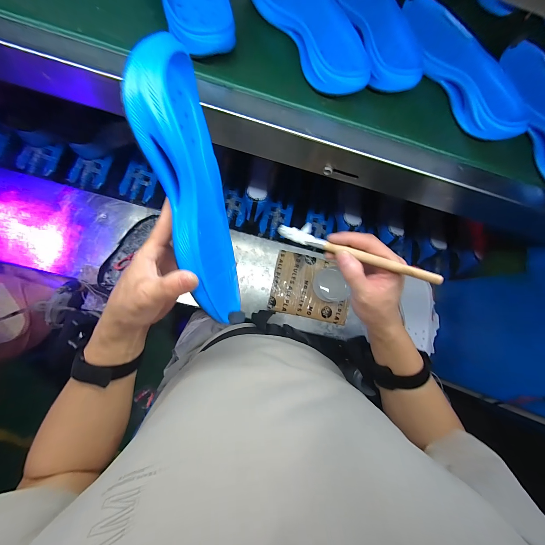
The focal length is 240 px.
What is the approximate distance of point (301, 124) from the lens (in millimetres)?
345

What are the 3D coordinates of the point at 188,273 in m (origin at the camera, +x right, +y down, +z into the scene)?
(-0.079, 0.001, 0.229)

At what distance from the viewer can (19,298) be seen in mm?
734

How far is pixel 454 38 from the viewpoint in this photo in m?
0.364

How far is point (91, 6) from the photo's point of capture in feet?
1.107

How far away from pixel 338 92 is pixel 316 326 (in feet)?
1.797

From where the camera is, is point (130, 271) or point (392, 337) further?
point (392, 337)

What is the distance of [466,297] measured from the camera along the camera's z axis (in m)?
0.741

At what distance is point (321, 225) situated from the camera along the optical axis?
0.793 m

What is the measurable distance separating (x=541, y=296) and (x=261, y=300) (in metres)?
0.633

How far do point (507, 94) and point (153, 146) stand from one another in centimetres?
52.6

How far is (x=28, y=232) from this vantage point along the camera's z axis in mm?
645

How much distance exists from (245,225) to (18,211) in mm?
600

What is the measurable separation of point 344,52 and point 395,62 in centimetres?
7.6

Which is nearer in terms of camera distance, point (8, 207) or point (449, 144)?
point (449, 144)

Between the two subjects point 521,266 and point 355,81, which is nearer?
point 355,81

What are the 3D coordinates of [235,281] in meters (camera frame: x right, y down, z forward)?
(-0.050, 0.013, 0.323)

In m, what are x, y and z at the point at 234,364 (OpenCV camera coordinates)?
(-0.051, 0.123, 0.326)

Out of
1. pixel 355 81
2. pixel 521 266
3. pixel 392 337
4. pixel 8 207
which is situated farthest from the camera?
pixel 8 207

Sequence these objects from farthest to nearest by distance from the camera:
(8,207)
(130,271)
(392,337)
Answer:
(8,207) → (392,337) → (130,271)

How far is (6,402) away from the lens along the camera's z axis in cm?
72.3

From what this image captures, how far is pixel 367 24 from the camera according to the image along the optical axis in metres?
0.352

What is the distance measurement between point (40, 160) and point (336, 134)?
85.0 centimetres
